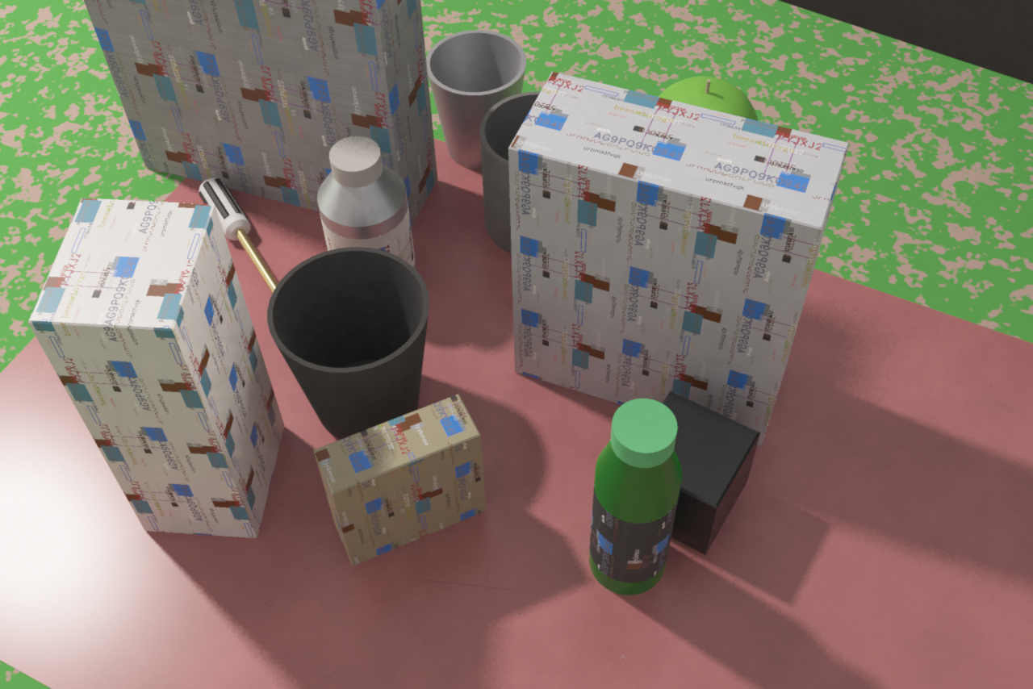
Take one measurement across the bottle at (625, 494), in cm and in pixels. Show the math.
Actual size ≈ 4.0 cm
Edge pixels: (593, 490), (677, 502)
Size in pixels = √((677 − 593)² + (502 − 490)²) = 85 px
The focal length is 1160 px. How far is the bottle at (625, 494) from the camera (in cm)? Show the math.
Depth = focal length × actual size ÷ size in pixels = 1160 × 4.0 ÷ 85 = 54.6 cm
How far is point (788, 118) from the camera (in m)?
0.857
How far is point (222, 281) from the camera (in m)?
0.565
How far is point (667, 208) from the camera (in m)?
0.562
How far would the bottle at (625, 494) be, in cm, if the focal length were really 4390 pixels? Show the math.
Depth = focal length × actual size ÷ size in pixels = 4390 × 4.0 ÷ 85 = 206.6 cm
